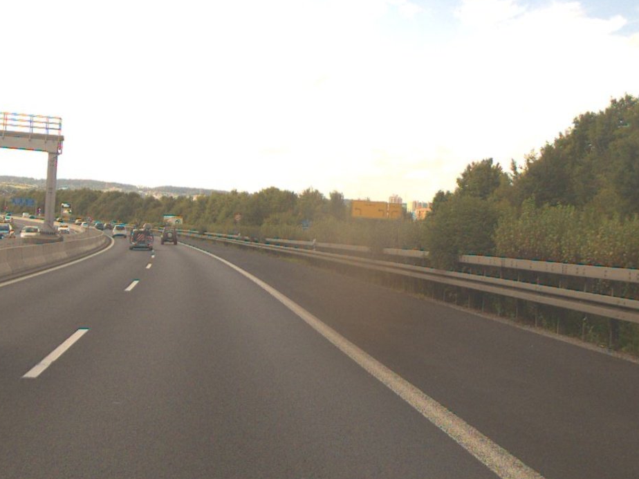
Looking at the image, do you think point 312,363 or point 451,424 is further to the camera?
point 312,363

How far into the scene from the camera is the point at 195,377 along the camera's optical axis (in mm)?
12061

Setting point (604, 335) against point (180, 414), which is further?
point (604, 335)

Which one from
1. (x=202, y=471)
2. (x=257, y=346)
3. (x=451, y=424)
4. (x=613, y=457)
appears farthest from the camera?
(x=257, y=346)

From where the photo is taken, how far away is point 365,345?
1555 centimetres

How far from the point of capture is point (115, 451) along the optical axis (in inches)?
311

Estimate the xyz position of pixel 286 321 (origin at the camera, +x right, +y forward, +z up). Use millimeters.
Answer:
(-587, 19587, -1376)

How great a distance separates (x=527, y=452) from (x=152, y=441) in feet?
9.01

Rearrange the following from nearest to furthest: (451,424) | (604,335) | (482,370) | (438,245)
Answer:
(451,424) → (482,370) → (604,335) → (438,245)

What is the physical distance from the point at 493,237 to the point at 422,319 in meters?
4.63

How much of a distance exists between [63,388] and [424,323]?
10138 mm

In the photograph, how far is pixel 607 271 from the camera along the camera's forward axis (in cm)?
1813

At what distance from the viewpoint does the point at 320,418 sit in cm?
943

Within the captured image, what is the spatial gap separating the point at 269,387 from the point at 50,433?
303 centimetres

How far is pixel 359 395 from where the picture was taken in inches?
428

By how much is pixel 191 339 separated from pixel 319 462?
8.98m

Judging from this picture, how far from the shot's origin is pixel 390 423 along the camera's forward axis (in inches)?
369

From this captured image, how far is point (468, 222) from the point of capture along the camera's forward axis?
91.8 feet

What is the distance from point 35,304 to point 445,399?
14.5m

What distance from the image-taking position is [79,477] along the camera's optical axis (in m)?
6.94

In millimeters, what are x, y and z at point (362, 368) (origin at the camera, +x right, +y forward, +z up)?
(504, 13273, -1451)

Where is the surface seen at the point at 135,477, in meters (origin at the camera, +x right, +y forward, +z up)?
(-1.16, 7.00, -1.43)
